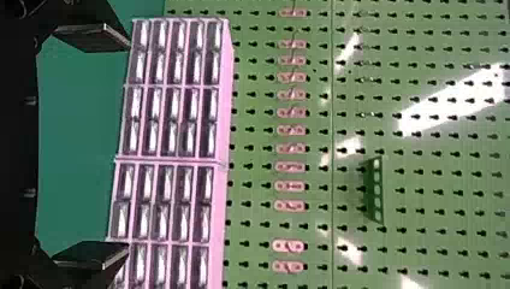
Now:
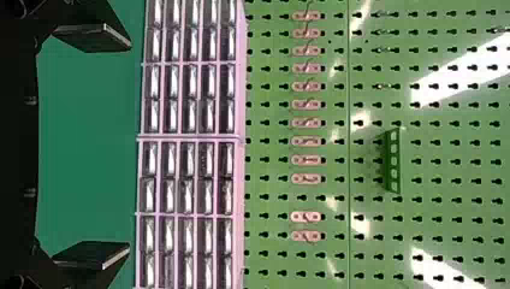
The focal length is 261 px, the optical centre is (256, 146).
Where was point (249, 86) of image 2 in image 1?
[234, 110]
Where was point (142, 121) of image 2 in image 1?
[121, 141]
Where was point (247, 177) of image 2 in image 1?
[228, 203]
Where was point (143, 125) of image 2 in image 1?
[122, 146]
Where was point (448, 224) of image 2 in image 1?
[433, 257]
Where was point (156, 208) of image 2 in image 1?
[129, 234]
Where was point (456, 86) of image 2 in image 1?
[437, 117]
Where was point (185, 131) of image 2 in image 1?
[164, 154]
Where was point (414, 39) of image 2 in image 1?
[395, 71]
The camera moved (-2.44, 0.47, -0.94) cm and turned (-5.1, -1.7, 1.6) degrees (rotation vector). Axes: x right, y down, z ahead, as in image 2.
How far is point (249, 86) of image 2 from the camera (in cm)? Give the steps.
In image 1: (234, 110)
Lens distortion: small
With the camera's turn undone = (234, 110) rotated by (5.1, 1.7, -1.6) degrees = (240, 87)
Shift in x = 240 - 249 = -9 px, too small to triangulate
Depth ≈ 73.3 cm
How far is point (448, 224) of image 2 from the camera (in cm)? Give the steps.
In image 1: (433, 257)
Lens distortion: small
With the camera's turn undone = (433, 257) rotated by (5.1, 1.7, -1.6) degrees = (441, 228)
Shift in x = 441 - 448 = -7 px, too small to triangulate
Depth ≈ 65.6 cm
